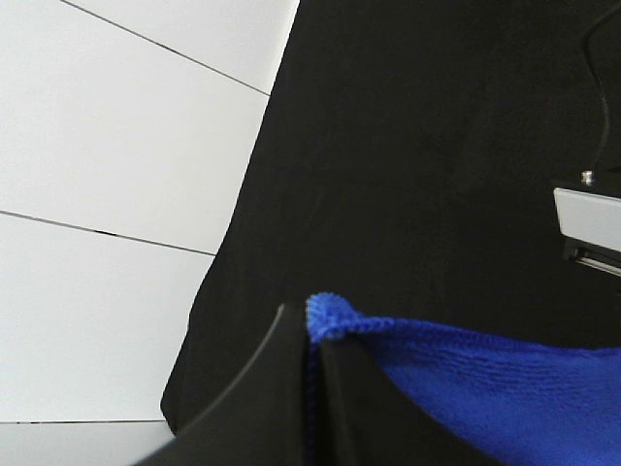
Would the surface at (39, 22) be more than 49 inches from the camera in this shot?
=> no
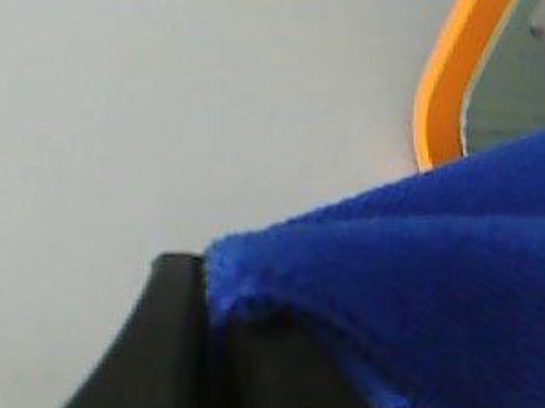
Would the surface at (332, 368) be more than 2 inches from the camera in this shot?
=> yes
